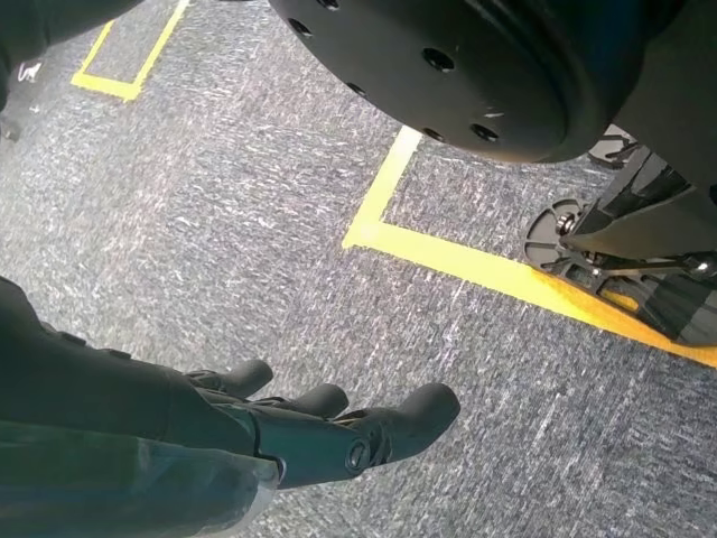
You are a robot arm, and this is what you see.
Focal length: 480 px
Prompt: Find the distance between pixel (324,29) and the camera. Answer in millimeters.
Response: 141 mm

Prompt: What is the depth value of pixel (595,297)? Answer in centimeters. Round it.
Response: 56 cm

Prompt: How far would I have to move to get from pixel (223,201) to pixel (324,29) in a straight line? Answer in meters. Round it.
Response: 0.90 m

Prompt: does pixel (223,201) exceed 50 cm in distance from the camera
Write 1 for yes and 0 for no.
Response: 1

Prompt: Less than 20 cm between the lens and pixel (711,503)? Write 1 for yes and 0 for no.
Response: 0

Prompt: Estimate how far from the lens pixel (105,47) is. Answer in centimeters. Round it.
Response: 157 cm

